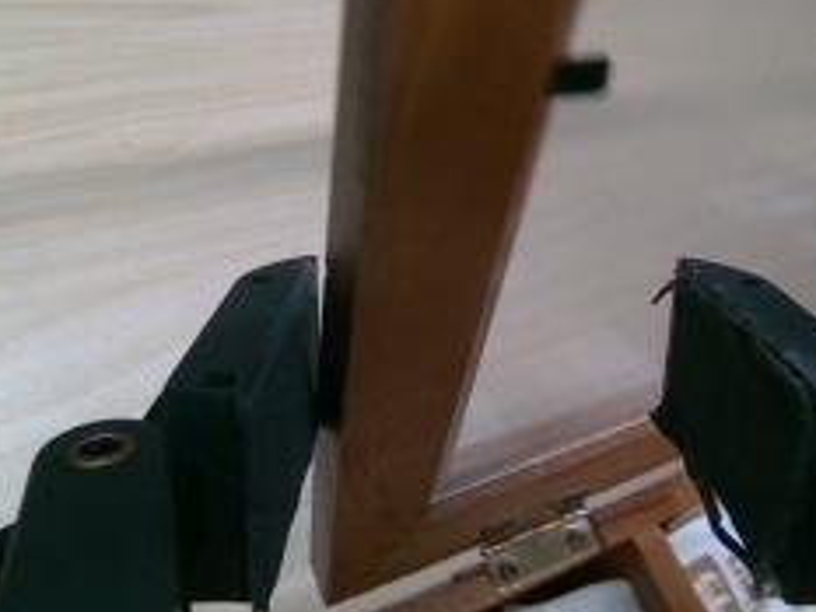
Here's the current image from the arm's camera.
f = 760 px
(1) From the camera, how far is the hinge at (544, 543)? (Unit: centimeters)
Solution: 15 cm
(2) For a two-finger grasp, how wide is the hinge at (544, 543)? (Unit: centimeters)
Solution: 1 cm
